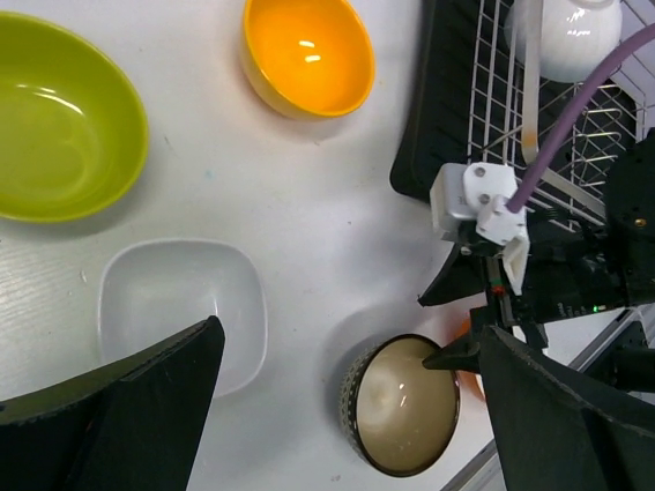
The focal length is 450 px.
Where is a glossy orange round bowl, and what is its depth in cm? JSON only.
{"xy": [306, 49], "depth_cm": 37.7}
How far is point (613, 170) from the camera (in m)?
0.225
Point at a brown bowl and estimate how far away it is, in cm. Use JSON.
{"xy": [399, 410], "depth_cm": 41.4}
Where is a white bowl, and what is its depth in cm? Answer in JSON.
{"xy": [163, 285], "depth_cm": 30.9}
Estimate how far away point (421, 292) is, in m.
0.458
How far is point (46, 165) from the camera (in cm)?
27.5
